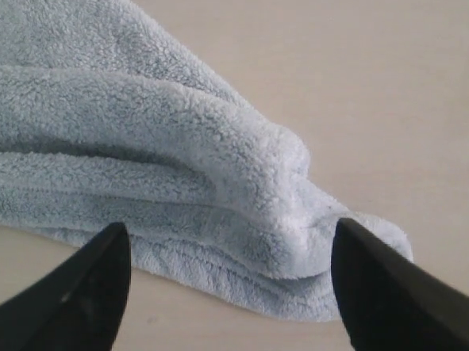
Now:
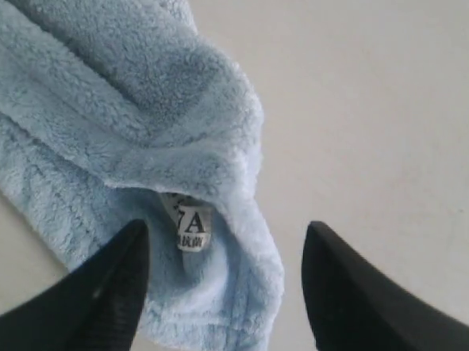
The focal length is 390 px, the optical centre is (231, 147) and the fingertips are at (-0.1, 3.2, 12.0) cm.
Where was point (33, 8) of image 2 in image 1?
[76, 144]
